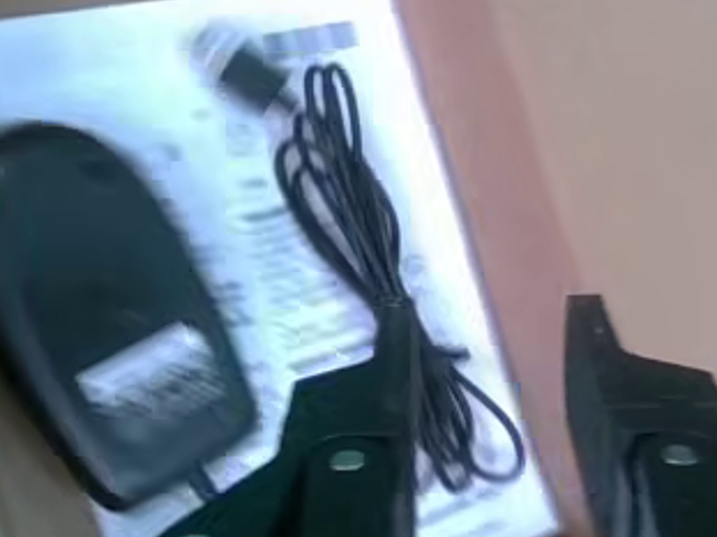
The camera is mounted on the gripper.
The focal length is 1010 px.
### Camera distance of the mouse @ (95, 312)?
From the lens, the mouse @ (95, 312) is about 10.9 inches away.

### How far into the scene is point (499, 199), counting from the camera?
Seen from the camera, point (499, 199) lies at a depth of 13.3 inches.

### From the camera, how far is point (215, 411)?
In this image, the depth of point (215, 411) is roughly 11.3 inches.

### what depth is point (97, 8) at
Point (97, 8) has a depth from the camera of 12.5 inches.

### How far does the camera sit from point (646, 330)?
The scene depth at point (646, 330) is 12.6 inches.

